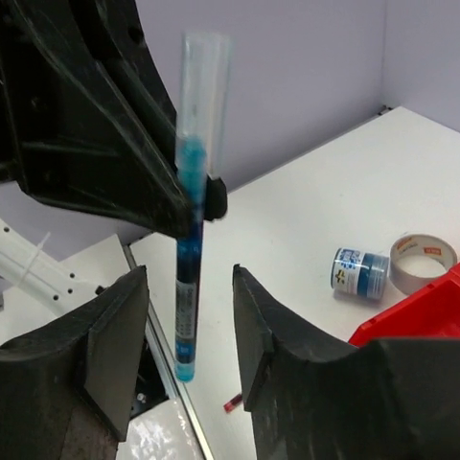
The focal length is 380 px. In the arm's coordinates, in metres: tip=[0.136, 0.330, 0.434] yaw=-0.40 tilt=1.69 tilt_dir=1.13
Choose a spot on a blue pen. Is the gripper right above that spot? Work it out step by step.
Blue pen: at (205, 50)
Going straight down, the gripper lands at: (189, 275)
Gap right in the image ≈ 0.030 m
Gap up in the image ≈ 0.011 m
Image right, in the arm's axes = (cos(yaw), sin(yaw)) = (cos(-0.40), sin(-0.40)) = (0.921, -0.389)
Image up, in the arm's axes = (-sin(yaw), cos(yaw)) = (0.389, 0.921)
Move = gap right × image right + gap up × image up = 0.030 × (0.921, -0.389) + 0.011 × (0.389, 0.921) = (0.032, -0.002) m
Target = tip + move = (0.136, 0.330) + (0.032, -0.002) = (0.168, 0.328) m
Length of the move = √(0.032² + (-0.002)²) = 0.032 m
Lined up (within 0.02 m)? 0.032 ≥ 0.02, so no
